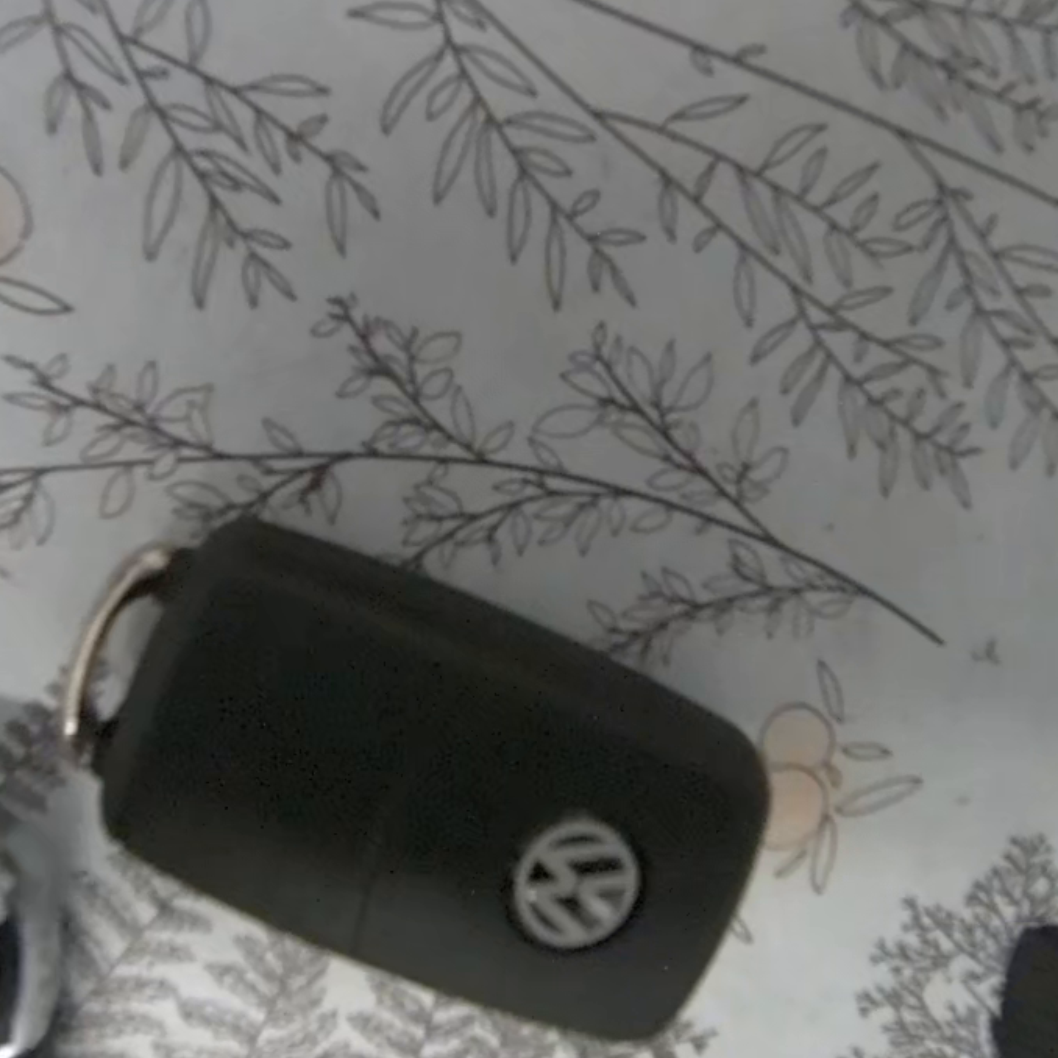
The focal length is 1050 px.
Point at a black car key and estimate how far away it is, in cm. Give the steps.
Location: (365, 752)
Edges: (81, 640), (732, 911)
Size in pixels = sqrt((732 - 81)^2 + (911 - 640)^2) = 705 px
True size: about 7.1 cm
Distance from the camera = focal length * true size / size in pixels = 1050 * 7.1 / 705 = 10.6 cm
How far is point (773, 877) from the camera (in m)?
0.122
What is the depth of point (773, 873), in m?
0.122
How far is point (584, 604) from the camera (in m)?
0.116
